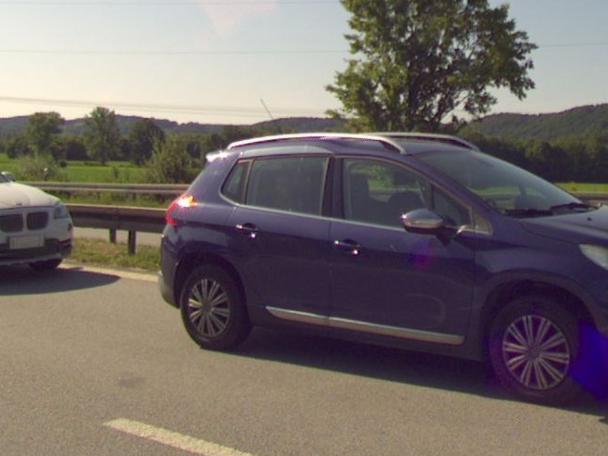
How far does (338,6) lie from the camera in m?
31.8

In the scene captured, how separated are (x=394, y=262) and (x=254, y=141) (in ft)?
5.40

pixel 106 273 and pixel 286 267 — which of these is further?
pixel 106 273

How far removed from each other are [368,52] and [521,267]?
2724 cm

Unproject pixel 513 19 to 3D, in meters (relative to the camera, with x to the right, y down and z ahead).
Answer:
(6.75, -6.50, 29.83)

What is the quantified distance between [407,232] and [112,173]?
120 feet

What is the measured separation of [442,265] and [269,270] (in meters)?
1.35

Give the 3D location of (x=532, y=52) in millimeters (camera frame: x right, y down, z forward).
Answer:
(7334, -5437, 29737)

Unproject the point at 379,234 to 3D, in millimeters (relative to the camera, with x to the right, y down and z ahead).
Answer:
(481, 35, 5993)

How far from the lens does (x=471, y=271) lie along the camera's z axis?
5610 millimetres

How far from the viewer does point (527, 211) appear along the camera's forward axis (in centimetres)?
569

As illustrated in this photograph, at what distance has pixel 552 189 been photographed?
665 centimetres

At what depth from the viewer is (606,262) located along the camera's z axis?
5208 millimetres

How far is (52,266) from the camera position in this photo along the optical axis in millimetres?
11215

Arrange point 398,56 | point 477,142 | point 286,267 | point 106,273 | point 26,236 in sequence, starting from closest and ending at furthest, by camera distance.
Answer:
point 286,267 → point 477,142 → point 26,236 → point 106,273 → point 398,56

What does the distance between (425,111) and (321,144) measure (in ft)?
79.2

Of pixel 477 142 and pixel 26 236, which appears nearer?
pixel 477 142

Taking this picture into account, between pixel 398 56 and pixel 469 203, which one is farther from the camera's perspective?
pixel 398 56

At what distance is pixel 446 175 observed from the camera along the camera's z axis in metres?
5.88

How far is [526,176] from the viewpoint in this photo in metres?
6.56

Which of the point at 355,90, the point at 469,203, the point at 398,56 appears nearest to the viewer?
the point at 469,203

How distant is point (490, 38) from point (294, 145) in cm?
2469

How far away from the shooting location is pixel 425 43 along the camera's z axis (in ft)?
97.2
